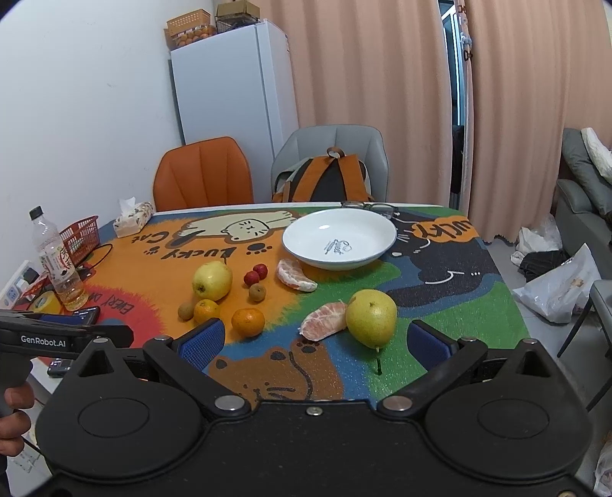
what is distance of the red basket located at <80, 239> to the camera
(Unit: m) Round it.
0.67 m
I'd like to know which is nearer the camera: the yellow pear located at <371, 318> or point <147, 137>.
the yellow pear located at <371, 318>
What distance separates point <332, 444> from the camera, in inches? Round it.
2 in
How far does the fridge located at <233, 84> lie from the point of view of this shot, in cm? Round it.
115 cm
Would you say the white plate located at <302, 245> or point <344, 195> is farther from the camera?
point <344, 195>
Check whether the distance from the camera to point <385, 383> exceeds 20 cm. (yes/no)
yes
